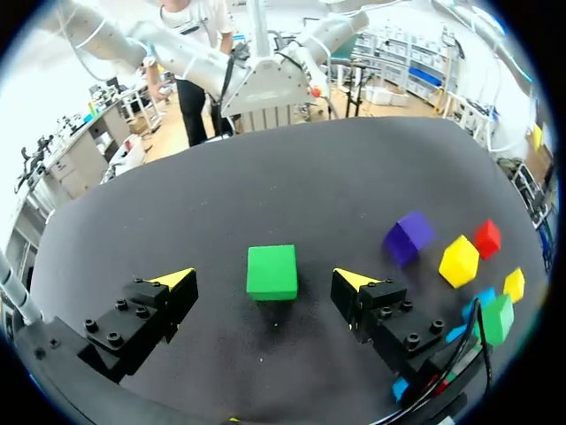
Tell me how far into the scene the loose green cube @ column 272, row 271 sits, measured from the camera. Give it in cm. Approximately 10.5 centimetres.
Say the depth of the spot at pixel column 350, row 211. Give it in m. Approximately 0.164 metres.
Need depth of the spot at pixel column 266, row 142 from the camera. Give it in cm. Approximately 24.3 centimetres.
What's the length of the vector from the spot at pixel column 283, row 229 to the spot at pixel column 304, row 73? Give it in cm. Approximately 49.6 centimetres.
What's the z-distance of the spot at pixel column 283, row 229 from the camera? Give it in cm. Approximately 15.8 centimetres.
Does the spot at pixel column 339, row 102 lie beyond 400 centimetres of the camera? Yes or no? No.
